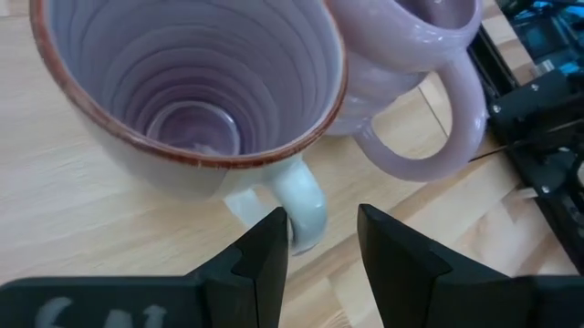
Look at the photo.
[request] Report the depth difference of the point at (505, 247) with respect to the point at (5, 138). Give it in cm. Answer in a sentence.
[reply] The distance from the camera to the point at (505, 247) exceeds that to the point at (5, 138) by 18.2 cm.
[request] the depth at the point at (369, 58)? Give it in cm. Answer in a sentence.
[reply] Seen from the camera, the point at (369, 58) lies at a depth of 14.1 cm.
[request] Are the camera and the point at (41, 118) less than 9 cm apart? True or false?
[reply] False.
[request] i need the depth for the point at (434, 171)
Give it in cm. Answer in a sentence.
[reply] The image puts the point at (434, 171) at a depth of 16.4 cm.
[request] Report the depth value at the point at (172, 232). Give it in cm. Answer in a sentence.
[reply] The camera sees the point at (172, 232) at a depth of 16.1 cm.
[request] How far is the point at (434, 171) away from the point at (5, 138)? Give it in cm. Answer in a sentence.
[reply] The distance of the point at (434, 171) from the point at (5, 138) is about 22.1 cm.
